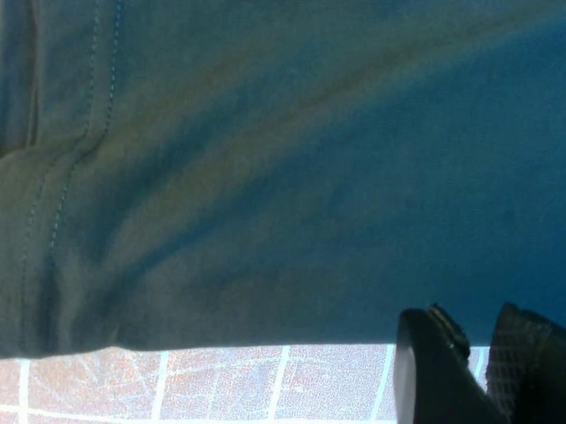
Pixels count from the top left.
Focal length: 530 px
Ranking the point at [381, 360] and the point at [313, 341] by distance from the camera, which comes out farther?
1: the point at [381, 360]
2: the point at [313, 341]
Answer: 1
What's the z-distance of the point at [488, 219] from the camera?
1: 20 cm
2: 11 cm
Answer: 1
In this picture, how far from the camera is the point at [181, 190]?
1: 12 cm
2: 18 cm
Answer: 2
